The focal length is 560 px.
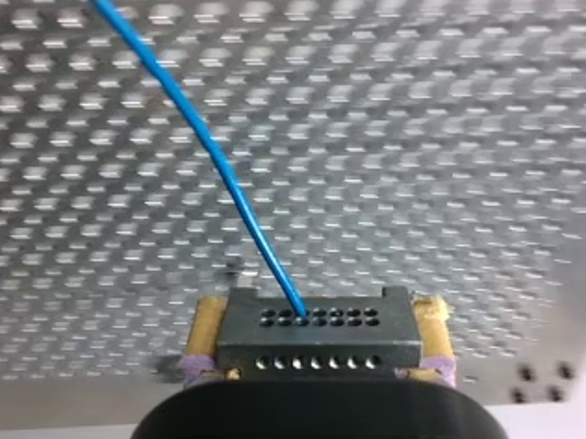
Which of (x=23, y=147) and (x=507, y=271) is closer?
(x=23, y=147)

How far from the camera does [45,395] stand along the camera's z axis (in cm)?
42.3

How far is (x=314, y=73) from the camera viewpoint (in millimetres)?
269

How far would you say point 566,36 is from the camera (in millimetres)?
257

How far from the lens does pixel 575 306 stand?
1.215 ft

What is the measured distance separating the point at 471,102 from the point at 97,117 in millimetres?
187

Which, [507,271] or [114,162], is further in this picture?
[507,271]

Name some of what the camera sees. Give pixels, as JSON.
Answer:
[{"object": "connector", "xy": [321, 326]}]

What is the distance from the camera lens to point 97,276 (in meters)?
0.350

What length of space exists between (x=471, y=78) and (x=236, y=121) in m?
0.118

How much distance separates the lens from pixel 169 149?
0.974 ft

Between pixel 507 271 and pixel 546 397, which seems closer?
pixel 507 271

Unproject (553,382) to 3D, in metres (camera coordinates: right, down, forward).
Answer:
(0.202, 0.126, 0.423)

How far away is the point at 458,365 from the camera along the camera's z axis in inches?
16.20

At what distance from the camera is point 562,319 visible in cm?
37.9

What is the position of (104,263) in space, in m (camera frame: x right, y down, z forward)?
(-0.114, 0.027, 0.344)

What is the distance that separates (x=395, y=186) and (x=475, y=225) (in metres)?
0.058

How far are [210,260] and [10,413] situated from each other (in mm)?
229
